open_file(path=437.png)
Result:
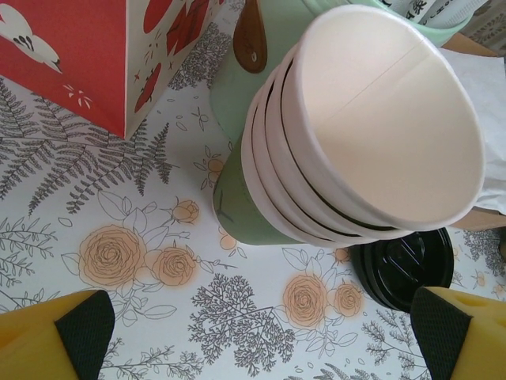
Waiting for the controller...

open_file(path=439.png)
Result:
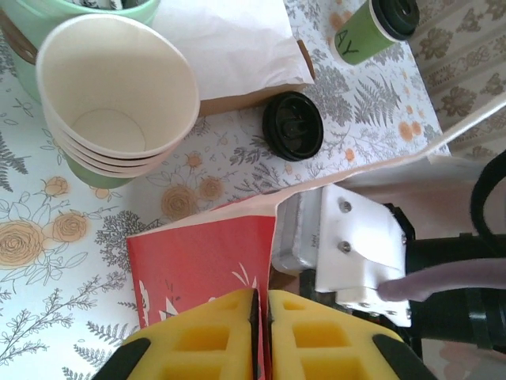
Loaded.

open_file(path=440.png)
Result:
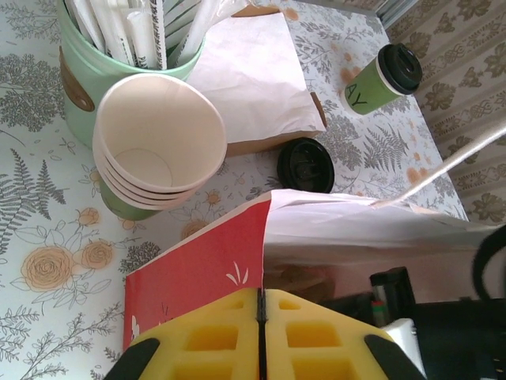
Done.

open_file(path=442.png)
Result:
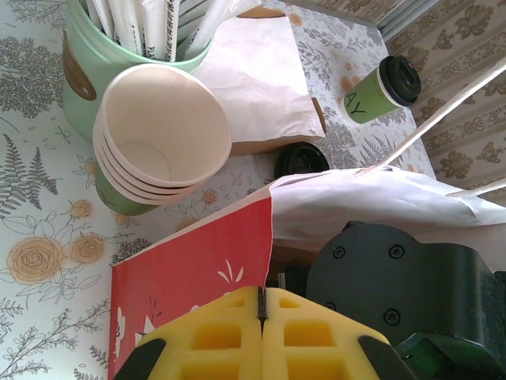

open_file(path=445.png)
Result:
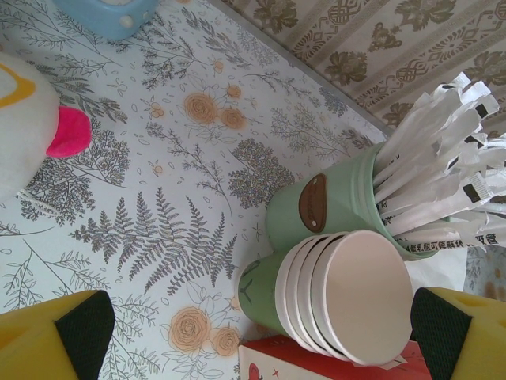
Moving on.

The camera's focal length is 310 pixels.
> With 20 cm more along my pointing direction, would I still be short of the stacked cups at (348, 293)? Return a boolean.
False
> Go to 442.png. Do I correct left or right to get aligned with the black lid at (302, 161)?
Right.
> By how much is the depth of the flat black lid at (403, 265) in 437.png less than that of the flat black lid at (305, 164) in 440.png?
18.5 cm.
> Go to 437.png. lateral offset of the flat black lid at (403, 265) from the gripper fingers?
Right: 12.6 cm.
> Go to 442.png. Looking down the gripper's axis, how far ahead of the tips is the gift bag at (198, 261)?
4.4 cm.
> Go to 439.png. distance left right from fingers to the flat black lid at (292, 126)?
Right: 4.7 cm.
